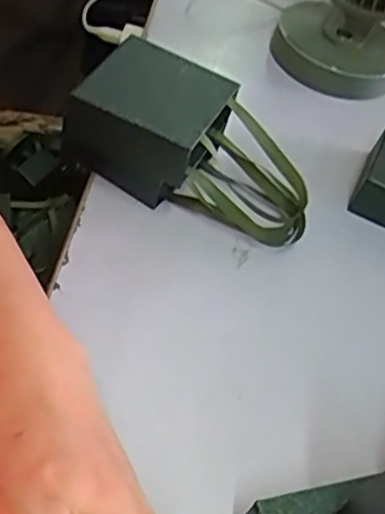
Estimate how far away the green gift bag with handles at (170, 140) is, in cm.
45.7
